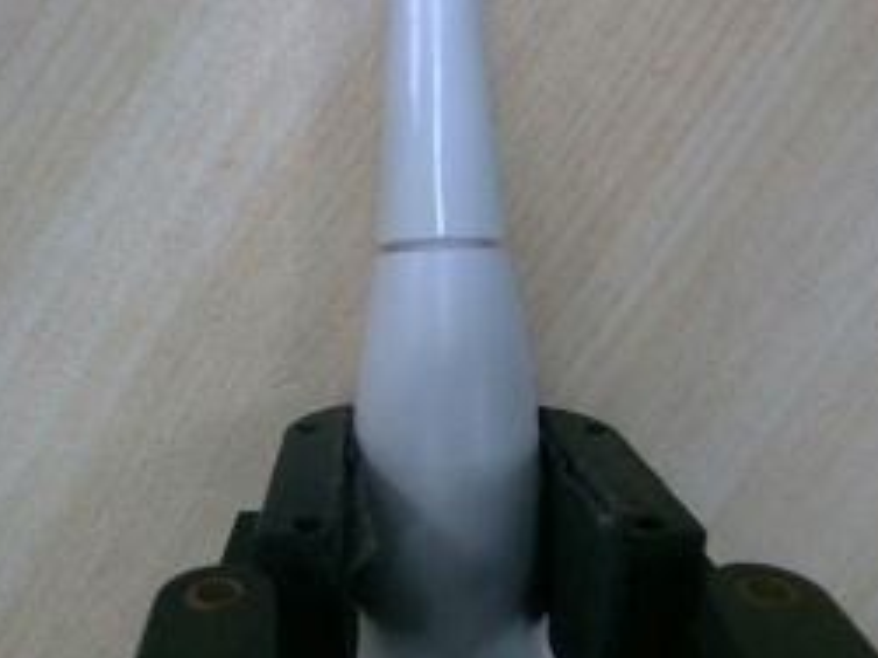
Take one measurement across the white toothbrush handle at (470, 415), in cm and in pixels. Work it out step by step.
True span ~ 2.0 cm
Endpoints: (354, 417), (536, 415)
Span in pixels = sqrt((536 - 354)**2 + (417 - 415)**2) = 182 px
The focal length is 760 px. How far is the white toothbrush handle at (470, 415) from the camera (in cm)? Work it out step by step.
Depth = focal length * true span / span in pixels = 760 * 2.0 / 182 = 8.4 cm
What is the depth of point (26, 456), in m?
0.109
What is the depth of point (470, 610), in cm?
8.4
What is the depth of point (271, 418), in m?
0.109
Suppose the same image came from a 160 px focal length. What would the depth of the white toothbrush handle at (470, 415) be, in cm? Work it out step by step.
Depth = focal length * true span / span in pixels = 160 * 2.0 / 182 = 1.8 cm
